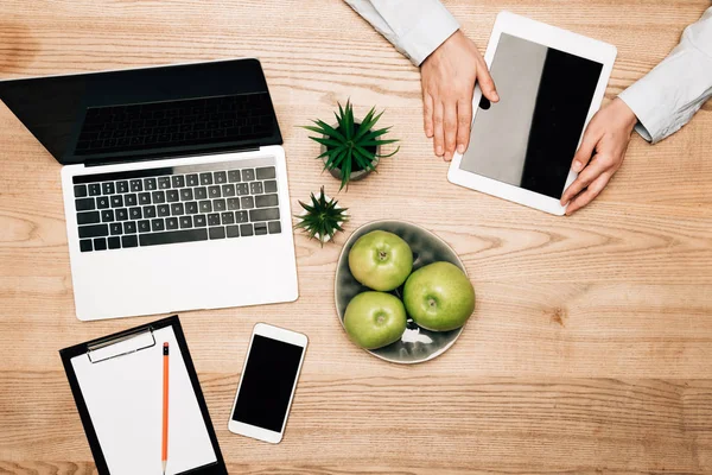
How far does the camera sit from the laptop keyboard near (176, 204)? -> 113.5 cm
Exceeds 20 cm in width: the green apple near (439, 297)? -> No
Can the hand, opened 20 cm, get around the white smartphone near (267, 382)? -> Yes
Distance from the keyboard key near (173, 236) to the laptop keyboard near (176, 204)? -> 4.3 cm
